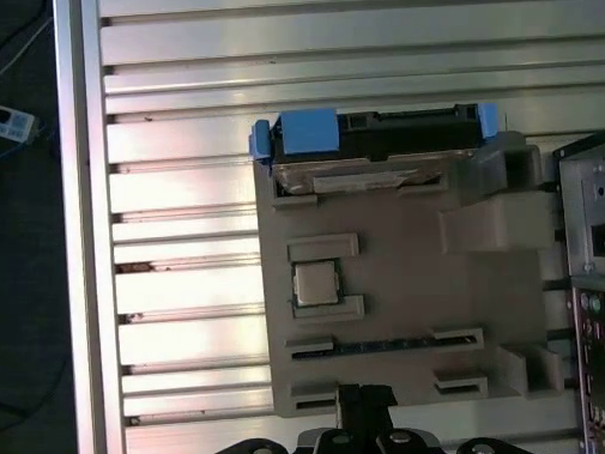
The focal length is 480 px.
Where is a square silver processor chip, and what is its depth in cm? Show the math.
Position in the image: (316, 283)
Edge pixels: (293, 285), (337, 282)
Size in the image = √((337 − 293)² + (285 − 282)²) = 44 px
True size ≈ 3.3 cm
Depth = focal length × true size ÷ size in the image = 480 × 3.3 ÷ 44 = 36.0 cm
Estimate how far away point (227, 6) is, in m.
0.385
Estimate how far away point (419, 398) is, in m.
0.367
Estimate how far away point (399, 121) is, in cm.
22.6
